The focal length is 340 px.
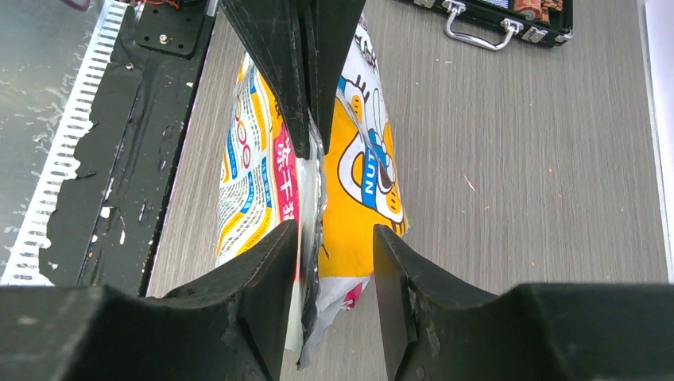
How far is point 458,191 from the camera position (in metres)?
0.467

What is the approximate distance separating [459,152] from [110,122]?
44.2 cm

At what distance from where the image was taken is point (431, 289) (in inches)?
3.03

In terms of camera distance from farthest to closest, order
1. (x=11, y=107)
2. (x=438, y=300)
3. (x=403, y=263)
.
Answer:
(x=11, y=107) → (x=403, y=263) → (x=438, y=300)

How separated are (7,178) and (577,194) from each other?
2.361 feet

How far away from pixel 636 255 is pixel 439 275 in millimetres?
590

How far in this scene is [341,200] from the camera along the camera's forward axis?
191mm

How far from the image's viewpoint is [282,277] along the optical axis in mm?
113

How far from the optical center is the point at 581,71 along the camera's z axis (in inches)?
22.19

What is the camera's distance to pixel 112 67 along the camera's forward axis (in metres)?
0.406

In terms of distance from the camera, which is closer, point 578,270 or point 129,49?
point 129,49

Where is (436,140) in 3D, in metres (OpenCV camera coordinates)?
(0.136, -0.072, 0.479)

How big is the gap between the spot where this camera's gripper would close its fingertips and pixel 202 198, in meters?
0.293

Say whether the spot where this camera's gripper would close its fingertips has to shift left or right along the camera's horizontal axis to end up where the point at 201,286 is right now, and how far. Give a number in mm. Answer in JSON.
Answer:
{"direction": "left", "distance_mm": 29}

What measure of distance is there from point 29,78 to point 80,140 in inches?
3.64

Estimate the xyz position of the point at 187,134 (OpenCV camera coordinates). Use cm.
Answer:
(-18.1, -6.9, 41.1)

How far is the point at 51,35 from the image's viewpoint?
400 millimetres

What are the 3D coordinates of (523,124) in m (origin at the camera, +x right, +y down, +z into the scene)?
(0.278, -0.102, 0.515)

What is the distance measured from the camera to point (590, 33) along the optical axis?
23.11 inches

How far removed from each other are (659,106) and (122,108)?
81.6 cm

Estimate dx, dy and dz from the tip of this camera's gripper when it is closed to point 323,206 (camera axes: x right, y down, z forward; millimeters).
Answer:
(-3, -10, 0)

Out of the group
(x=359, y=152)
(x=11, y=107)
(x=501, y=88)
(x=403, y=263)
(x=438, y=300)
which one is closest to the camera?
(x=438, y=300)

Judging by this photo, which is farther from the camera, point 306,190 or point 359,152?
point 359,152

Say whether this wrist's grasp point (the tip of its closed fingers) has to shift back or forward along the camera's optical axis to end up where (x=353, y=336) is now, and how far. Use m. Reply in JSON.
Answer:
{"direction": "forward", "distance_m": 0.249}

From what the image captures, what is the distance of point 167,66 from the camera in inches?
16.62

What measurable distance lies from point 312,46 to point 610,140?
61.9 centimetres

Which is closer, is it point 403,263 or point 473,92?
point 403,263
